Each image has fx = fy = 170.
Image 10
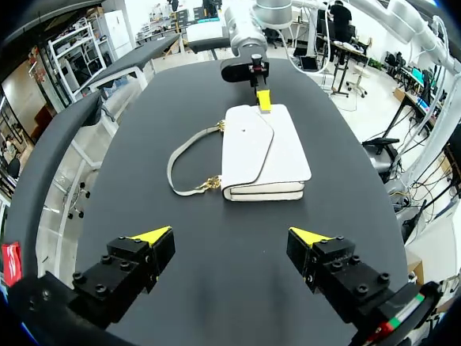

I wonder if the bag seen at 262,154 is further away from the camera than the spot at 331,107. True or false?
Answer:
false
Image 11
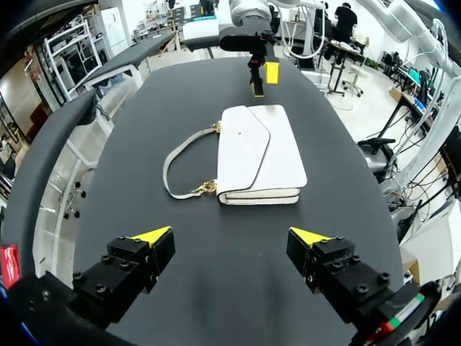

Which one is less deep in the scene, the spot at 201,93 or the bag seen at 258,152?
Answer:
The closer one is the bag seen at 258,152.
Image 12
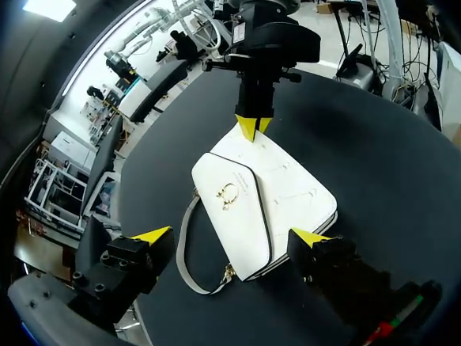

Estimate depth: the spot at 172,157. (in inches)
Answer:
Roughly 17.6 in.
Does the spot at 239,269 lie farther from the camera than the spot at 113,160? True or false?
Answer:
false
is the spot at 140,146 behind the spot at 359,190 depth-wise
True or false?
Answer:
true
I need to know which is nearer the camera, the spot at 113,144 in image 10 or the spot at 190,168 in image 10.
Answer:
The spot at 190,168 in image 10, it seems.
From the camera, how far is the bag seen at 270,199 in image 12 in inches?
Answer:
It's 7.0 in away.
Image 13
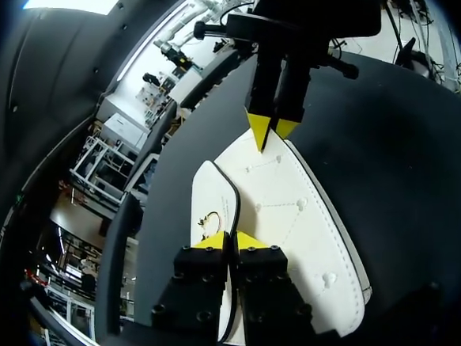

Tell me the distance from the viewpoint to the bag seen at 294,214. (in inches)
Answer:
That's 4.0 in.
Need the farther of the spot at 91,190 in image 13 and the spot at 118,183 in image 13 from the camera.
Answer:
The spot at 118,183 in image 13.
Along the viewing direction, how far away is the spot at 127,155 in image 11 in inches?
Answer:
Maybe 14.2 in.
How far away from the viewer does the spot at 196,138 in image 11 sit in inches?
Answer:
Estimated at 14.7 in.
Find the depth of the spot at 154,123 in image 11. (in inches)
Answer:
It's about 16.4 in away.
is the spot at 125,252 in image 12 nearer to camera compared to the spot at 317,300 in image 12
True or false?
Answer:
true
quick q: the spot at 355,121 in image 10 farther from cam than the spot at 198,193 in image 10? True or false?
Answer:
true
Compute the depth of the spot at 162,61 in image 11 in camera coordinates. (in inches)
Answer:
Roughly 118.3 in.
